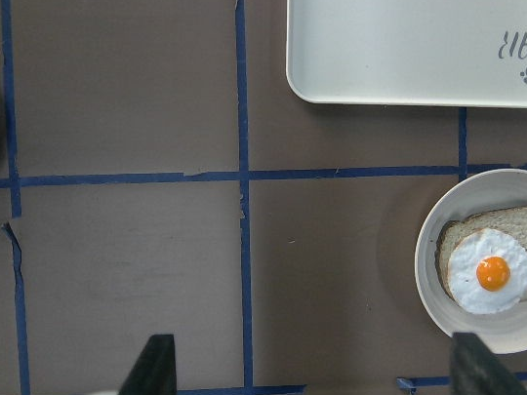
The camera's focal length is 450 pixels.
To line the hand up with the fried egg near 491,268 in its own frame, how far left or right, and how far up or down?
right: 211 millimetres; down: 66 millimetres
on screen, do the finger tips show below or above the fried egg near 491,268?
below
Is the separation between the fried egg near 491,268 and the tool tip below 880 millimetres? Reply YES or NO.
YES
